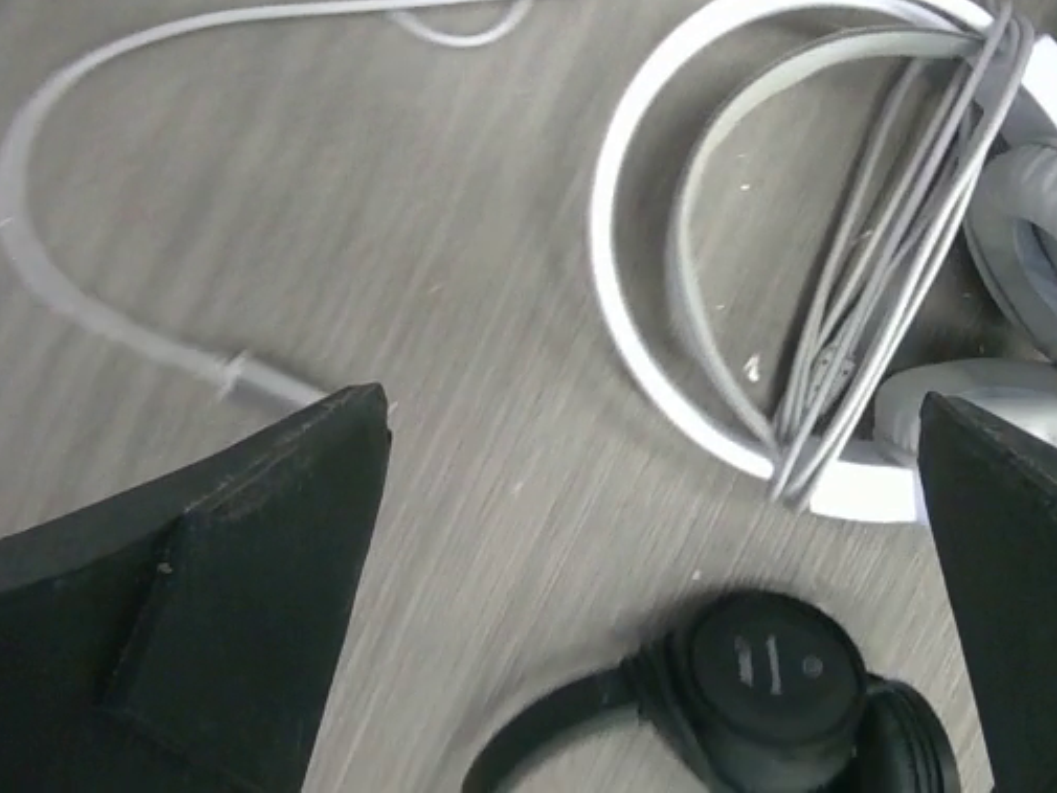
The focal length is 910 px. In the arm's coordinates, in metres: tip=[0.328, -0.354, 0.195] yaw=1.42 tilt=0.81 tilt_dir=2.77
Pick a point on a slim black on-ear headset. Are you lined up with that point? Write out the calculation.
Slim black on-ear headset: pixel (754, 689)
Where the gripper would land if lowered straight down: (547, 304)
Offset right in the picture ≈ 0.064 m
Offset up in the picture ≈ -0.131 m
Picture right, in the arm's axes = (cos(yaw), sin(yaw)) = (cos(1.42), sin(1.42)) = (0.150, 0.989)
Picture up, in the arm's axes = (-sin(yaw), cos(yaw)) = (-0.989, 0.150)
Move = offset right * picture right + offset up * picture up = 0.064 * (0.150, 0.989) + (-0.131) * (-0.989, 0.150) = (0.139, 0.044) m
New position = tip + move = (0.328, -0.354) + (0.139, 0.044) = (0.467, -0.310) m
Length of the move = sqrt(0.139^2 + 0.044^2) = 0.146 m
Lined up (within 0.02 m)? 0.146 >= 0.02, so no
